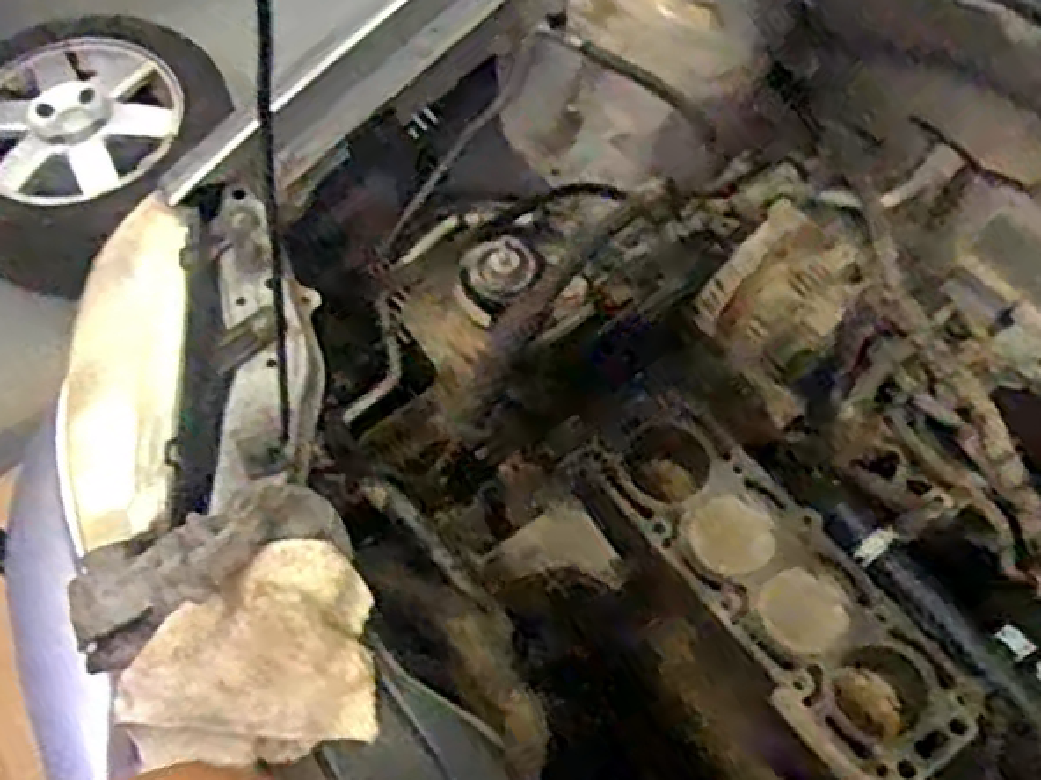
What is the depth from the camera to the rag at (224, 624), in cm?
79.0
